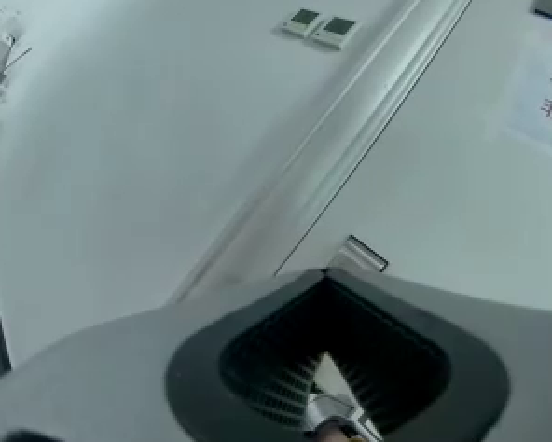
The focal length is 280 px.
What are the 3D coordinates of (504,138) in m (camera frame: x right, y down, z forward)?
(0.351, -0.107, 0.338)

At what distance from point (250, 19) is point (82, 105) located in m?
0.777

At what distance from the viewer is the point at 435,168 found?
38.2 centimetres

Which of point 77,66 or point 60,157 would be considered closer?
point 60,157

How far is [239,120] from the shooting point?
22.46 inches

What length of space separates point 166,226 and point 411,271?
46.3cm

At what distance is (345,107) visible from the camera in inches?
17.59

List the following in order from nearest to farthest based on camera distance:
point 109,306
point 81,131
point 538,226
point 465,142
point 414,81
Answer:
point 538,226
point 465,142
point 414,81
point 109,306
point 81,131

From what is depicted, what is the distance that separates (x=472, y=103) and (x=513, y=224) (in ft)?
0.685

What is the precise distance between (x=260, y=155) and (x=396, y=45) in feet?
1.119

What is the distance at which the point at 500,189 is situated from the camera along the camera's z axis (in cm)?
33.4

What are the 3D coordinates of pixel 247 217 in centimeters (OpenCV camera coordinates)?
(-4.8, -0.5, 48.4)

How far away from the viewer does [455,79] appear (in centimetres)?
38.6

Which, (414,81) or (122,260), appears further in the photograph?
(122,260)

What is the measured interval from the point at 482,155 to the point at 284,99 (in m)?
0.382

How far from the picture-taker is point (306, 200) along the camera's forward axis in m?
0.456

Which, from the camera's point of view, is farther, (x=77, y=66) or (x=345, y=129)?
(x=77, y=66)

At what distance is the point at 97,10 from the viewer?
1.420m

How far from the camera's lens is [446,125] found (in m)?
0.383

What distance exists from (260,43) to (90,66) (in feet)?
3.253

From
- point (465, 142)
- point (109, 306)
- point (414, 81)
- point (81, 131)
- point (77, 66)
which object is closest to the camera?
point (465, 142)

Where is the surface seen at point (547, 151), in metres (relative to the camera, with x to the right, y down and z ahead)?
(0.406, -0.076, 0.304)

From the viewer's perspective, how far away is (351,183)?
0.436 m
